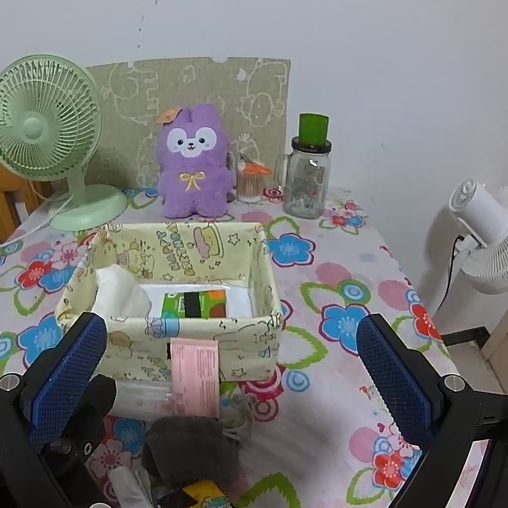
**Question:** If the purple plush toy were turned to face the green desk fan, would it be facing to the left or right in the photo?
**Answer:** Left.

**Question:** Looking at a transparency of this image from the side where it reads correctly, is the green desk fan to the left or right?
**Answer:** Left.

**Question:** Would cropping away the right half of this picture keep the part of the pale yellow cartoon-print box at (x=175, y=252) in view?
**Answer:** Yes.

